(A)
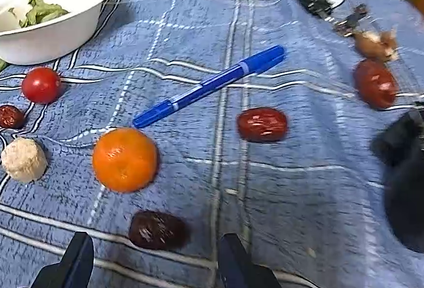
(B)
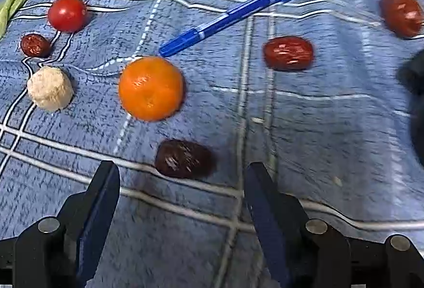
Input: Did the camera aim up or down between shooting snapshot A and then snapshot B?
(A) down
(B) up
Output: A
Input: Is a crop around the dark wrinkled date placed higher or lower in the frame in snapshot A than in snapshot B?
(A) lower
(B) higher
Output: A
